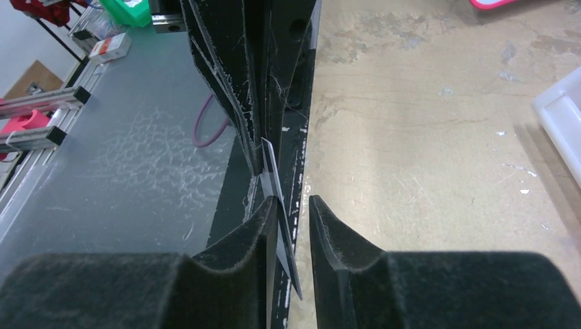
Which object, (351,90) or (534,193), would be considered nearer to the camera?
(534,193)

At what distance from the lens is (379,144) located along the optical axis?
0.36 meters

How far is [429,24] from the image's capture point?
1.457 ft

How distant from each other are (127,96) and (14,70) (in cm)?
229.5

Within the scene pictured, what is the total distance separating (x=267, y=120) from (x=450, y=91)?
317mm

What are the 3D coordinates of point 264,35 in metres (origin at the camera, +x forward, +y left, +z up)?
(0.121, 0.013, 0.054)

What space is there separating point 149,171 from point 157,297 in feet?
1.57

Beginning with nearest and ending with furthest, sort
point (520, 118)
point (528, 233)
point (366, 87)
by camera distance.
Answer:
point (528, 233), point (520, 118), point (366, 87)

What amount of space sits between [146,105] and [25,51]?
7.854ft

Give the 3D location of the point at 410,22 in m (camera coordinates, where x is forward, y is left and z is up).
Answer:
(0.459, -0.178, 0.228)

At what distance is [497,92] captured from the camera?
35.1 centimetres

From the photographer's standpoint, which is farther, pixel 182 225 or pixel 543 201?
pixel 182 225

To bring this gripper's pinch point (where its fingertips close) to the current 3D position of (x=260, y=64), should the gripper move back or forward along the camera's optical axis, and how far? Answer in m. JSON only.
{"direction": "back", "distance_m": 0.021}

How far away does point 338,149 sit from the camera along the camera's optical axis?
0.38 metres

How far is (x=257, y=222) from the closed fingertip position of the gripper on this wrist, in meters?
0.05

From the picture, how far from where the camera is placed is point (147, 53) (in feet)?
2.17

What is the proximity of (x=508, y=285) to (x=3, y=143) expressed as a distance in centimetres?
84.1

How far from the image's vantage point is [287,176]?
381 mm

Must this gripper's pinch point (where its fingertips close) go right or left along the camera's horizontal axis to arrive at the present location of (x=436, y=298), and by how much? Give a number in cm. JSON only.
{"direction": "right", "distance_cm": 1.6}

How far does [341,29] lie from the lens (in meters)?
0.50

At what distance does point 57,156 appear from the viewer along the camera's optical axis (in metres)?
0.57

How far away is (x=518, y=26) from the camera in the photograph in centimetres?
39.0

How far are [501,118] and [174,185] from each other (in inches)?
16.83

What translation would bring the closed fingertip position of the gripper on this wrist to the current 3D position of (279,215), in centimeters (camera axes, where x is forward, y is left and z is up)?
(0.7, 0.7, -0.9)

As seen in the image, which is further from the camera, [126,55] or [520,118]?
[126,55]

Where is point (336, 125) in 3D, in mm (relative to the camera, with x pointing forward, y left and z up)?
(402, -55, 60)

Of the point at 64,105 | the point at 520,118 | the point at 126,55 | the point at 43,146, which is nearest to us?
the point at 520,118
